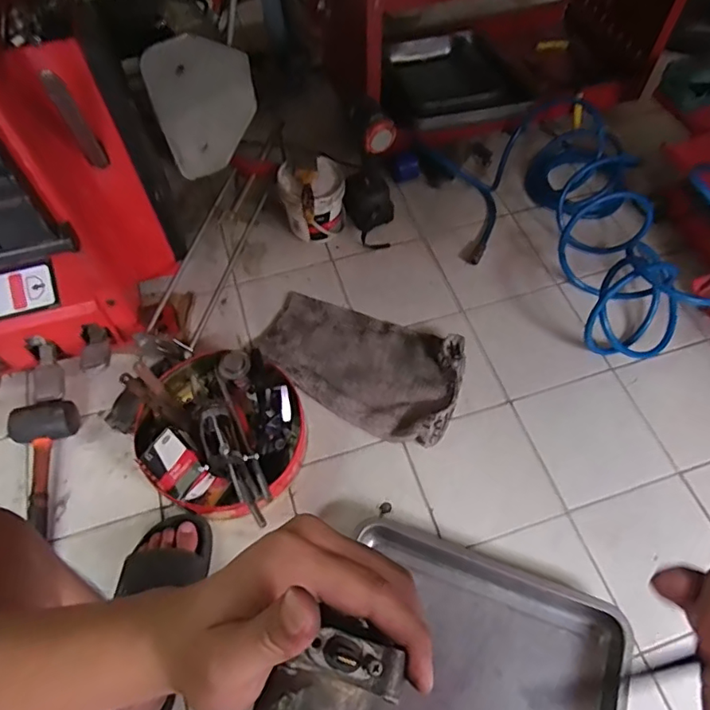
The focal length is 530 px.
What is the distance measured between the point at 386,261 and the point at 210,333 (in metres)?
0.377

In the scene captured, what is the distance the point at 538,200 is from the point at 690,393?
501mm

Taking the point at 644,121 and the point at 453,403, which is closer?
the point at 453,403

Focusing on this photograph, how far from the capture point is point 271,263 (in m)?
1.076

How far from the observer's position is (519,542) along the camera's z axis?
2.542ft

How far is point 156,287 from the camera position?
3.550 ft

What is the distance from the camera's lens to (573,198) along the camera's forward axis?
114.2cm

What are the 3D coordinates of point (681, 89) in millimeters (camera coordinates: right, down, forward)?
(618, -502, 1009)

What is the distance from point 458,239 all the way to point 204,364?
562 mm

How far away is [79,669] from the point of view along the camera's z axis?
0.242 meters

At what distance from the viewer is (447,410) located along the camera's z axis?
34.77 inches

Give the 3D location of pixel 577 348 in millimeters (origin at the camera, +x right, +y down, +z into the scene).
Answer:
(404, -12, 968)

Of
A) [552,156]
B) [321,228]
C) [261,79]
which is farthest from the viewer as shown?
[261,79]

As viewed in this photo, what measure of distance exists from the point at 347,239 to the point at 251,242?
0.660 ft

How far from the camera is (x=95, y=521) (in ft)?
2.680

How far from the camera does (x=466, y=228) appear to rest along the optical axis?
110.6cm

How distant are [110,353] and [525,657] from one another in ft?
2.526

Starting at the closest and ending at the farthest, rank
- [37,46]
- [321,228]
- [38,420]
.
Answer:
[37,46], [38,420], [321,228]

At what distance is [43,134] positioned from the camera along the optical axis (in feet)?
2.322

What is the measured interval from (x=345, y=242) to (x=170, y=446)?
1.811 feet

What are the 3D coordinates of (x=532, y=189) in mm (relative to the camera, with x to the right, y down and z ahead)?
(385, -361, 1160)

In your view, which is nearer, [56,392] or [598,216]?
[56,392]

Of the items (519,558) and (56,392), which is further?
(56,392)
